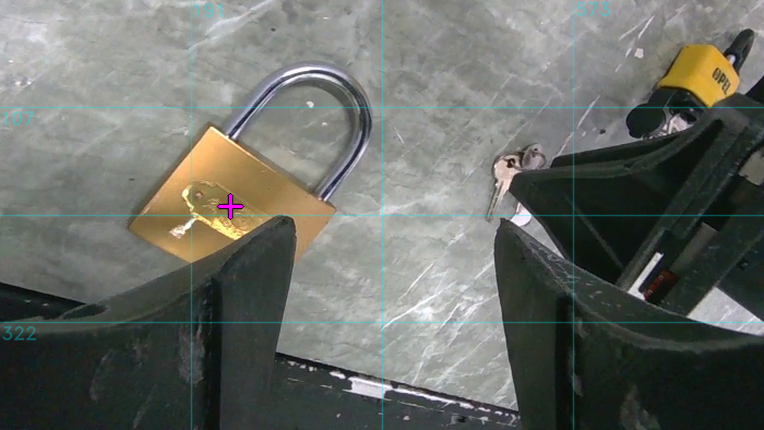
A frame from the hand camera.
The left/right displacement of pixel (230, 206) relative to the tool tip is 6.7 cm left.
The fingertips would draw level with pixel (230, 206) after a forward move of 2.6 cm.
